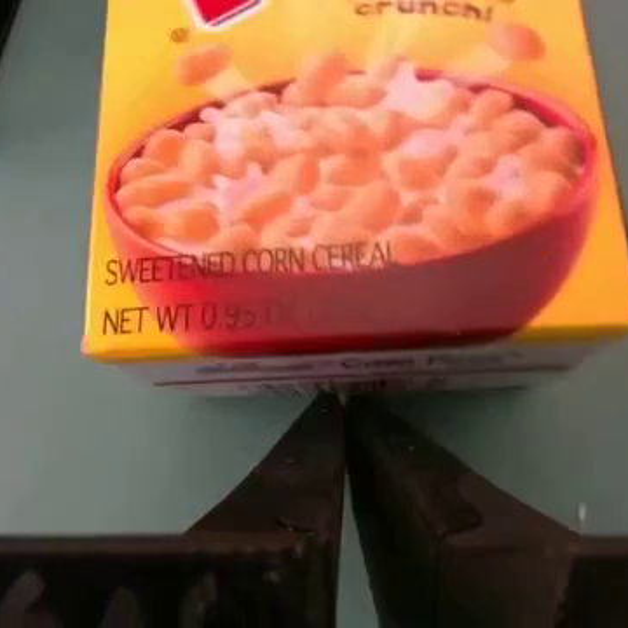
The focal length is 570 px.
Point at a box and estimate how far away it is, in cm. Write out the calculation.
Pixel: (361, 234)
Endpoints: (95, 197), (618, 197)
Size in the image = 618 - 95 = 523 px
True size ≈ 7.1 cm
Depth = focal length × true size / size in the image = 570 × 7.1 / 523 = 7.7 cm
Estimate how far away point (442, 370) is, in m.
0.089
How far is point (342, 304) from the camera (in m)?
0.073
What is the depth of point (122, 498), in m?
0.104
